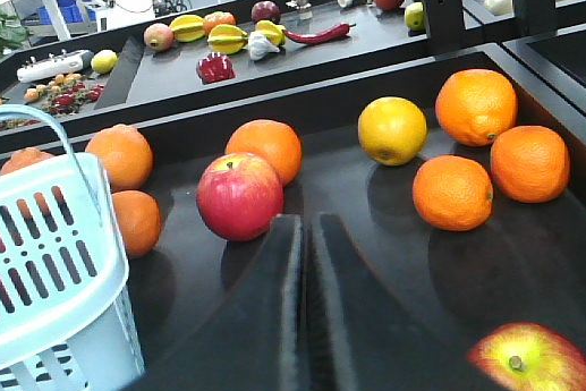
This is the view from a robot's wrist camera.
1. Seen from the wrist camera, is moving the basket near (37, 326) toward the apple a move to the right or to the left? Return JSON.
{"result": "right"}
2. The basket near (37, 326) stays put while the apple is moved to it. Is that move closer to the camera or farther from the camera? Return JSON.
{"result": "closer"}
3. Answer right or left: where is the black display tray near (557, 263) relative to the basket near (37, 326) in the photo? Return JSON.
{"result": "right"}
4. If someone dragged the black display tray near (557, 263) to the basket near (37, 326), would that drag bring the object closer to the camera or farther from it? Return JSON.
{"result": "closer"}
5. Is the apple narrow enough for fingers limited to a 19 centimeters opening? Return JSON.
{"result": true}
